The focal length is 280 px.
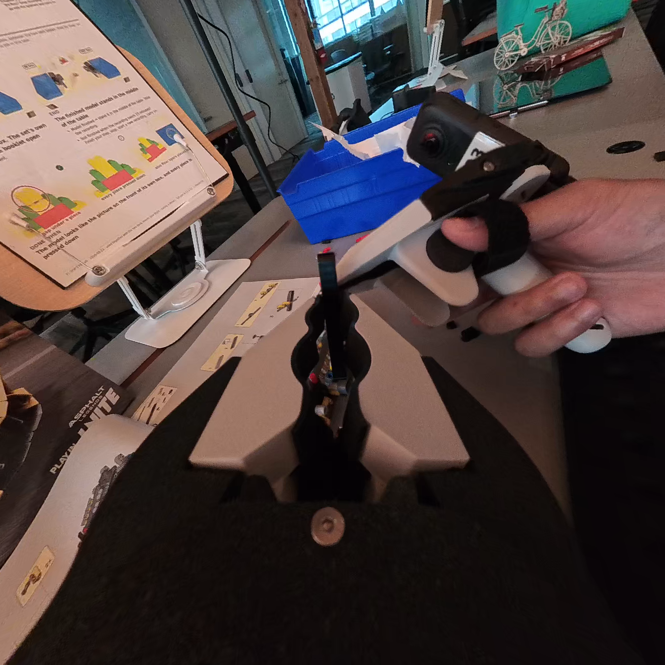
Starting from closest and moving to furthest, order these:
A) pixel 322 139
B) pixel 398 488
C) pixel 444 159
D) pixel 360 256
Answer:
pixel 398 488 < pixel 360 256 < pixel 444 159 < pixel 322 139

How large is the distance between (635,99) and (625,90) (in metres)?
0.058

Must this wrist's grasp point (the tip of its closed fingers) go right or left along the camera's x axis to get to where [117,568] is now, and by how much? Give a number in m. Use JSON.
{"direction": "left", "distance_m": 0.037}

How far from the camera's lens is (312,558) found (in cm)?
4.6

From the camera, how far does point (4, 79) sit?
309 millimetres

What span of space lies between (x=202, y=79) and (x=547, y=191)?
525.0cm

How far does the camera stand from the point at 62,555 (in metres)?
0.232

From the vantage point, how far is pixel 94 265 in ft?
1.054

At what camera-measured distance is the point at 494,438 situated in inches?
2.74

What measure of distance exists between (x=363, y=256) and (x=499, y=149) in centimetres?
9.1

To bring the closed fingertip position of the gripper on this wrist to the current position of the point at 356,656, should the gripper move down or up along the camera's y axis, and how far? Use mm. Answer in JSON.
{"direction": "down", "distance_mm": 57}

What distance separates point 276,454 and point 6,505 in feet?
1.206

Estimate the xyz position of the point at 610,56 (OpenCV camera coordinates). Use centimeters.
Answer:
(61.7, -61.2, 62.0)

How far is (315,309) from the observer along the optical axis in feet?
0.408

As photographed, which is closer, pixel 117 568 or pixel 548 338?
pixel 117 568

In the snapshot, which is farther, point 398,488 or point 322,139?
point 322,139

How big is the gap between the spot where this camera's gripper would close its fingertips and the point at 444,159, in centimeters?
16.0

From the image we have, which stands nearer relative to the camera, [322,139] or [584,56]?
[584,56]

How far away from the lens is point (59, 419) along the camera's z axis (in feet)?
0.962

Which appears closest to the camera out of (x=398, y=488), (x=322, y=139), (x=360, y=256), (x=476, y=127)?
(x=398, y=488)

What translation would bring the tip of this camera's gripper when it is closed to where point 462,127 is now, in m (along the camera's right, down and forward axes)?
(0.091, -0.129, 0.042)

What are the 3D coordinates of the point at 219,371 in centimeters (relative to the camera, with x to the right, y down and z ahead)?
(-3.6, 1.2, 9.0)

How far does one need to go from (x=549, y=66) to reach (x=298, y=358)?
104.3 cm

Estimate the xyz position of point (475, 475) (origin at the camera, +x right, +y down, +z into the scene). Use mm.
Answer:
(32, 32, 62)

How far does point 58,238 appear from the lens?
31.7cm

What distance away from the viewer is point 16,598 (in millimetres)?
226

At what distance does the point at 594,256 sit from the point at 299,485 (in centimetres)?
23.0
